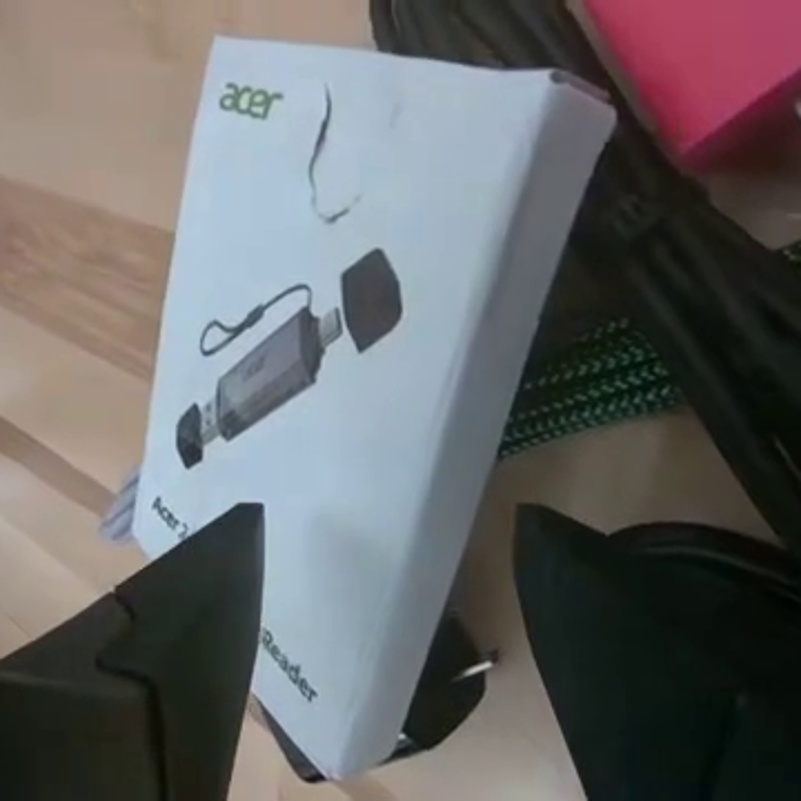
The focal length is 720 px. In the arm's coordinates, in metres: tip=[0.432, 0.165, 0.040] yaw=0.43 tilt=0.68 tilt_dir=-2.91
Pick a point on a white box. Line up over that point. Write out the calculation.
White box: pixel (354, 381)
Where the gripper would land: (400, 526)
Gap right in the picture ≈ -0.011 m
Gap up in the picture ≈ 0.021 m
Picture right, in the arm's axes = (cos(yaw), sin(yaw)) = (cos(0.43), sin(0.43)) = (0.909, 0.417)
Picture up, in the arm's axes = (-sin(yaw), cos(yaw)) = (-0.417, 0.909)
Move = gap right * picture right + gap up * picture up = -0.011 * (0.909, 0.417) + 0.021 * (-0.417, 0.909) = (-0.019, 0.015) m
Target = tip + move = (0.432, 0.165) + (-0.019, 0.015) = (0.413, 0.180) m
Distance to move = sqrt((-0.019)^2 + 0.015^2) = 0.024 m
Lined up to begin with (within 0.02 m)? 0.024 >= 0.02, so no
